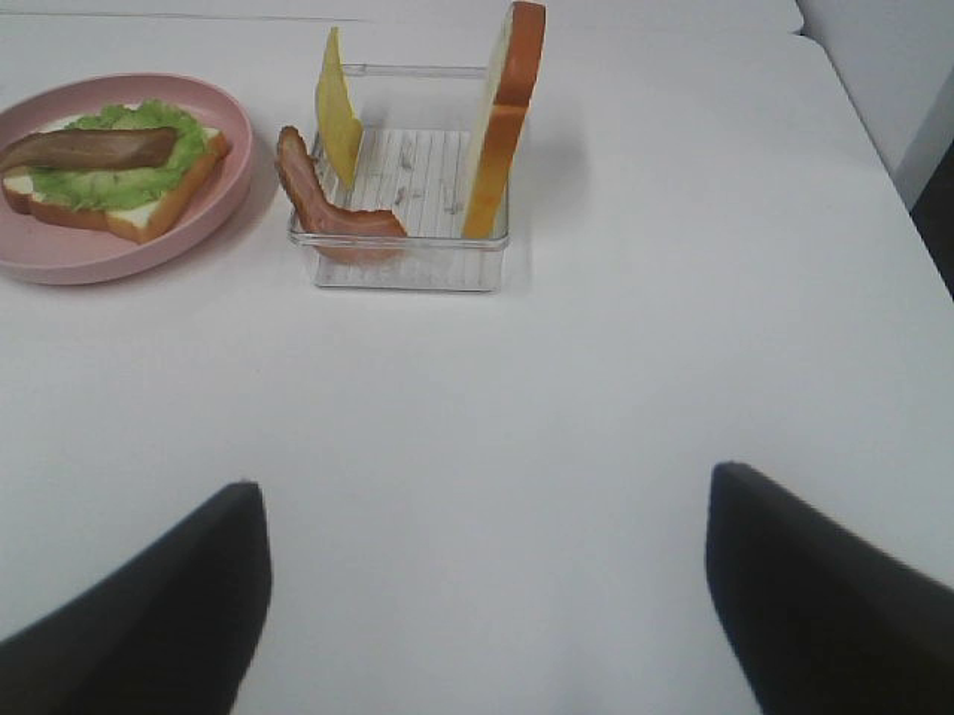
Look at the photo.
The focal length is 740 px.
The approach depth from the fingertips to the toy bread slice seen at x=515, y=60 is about 332 mm.
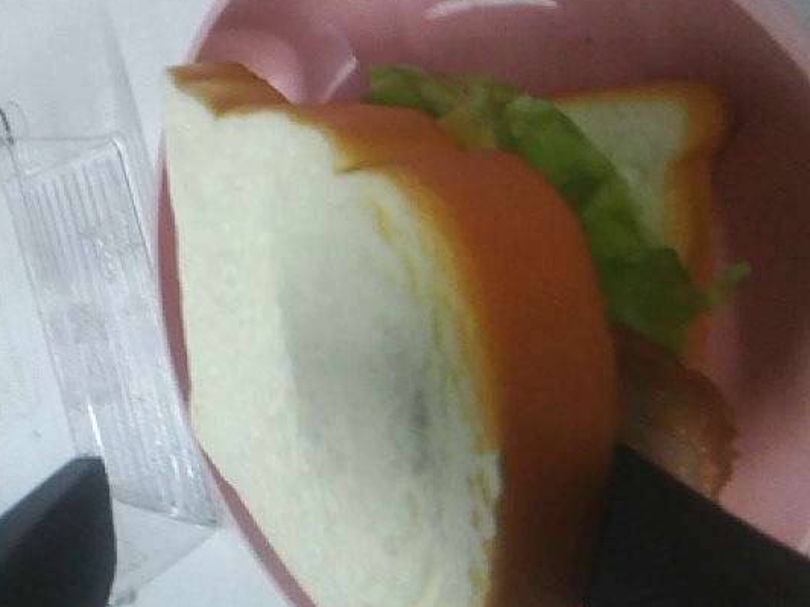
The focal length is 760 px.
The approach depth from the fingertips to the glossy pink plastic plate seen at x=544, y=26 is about 66 mm.
